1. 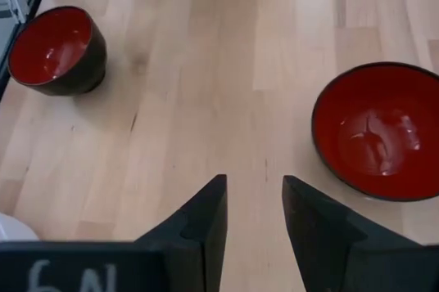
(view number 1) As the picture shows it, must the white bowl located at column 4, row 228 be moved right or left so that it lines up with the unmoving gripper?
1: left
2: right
2
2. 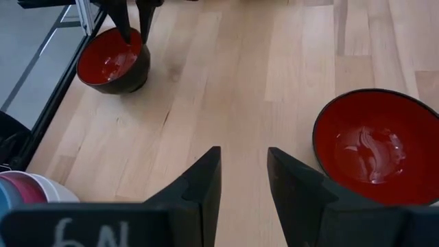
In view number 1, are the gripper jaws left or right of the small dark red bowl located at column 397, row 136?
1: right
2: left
2
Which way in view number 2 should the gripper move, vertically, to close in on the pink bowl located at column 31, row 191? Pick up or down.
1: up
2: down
2
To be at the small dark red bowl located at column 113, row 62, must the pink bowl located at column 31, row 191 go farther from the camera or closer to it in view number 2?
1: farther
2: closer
1
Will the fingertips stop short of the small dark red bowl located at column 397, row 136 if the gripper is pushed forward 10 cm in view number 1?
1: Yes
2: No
1
